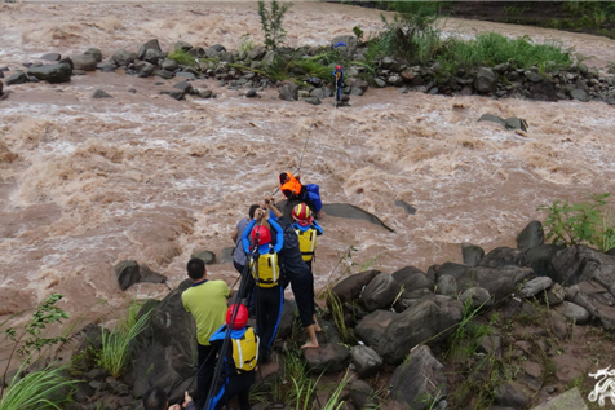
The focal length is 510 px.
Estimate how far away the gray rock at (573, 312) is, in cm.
451.2
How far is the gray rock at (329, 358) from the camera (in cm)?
401.6
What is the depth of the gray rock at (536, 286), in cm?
479.7
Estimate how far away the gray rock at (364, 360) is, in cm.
398.4
